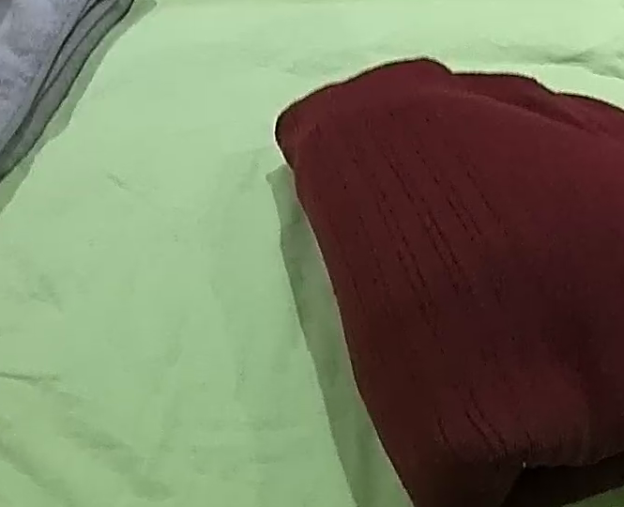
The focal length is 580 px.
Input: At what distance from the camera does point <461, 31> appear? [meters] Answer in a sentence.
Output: Seen from the camera, point <461, 31> lies at a depth of 0.489 meters.
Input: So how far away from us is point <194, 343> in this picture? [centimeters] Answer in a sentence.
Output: From the viewpoint of this photo, point <194, 343> is 27.0 centimeters away.
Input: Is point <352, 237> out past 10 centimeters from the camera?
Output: Yes.
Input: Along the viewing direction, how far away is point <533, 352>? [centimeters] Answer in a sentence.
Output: Seen from the camera, point <533, 352> lies at a depth of 17.5 centimeters.
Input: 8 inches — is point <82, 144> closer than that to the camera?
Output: No.
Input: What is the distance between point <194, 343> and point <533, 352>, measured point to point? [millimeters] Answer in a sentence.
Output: Point <533, 352> lies at a distance from point <194, 343> of about 159 millimeters.
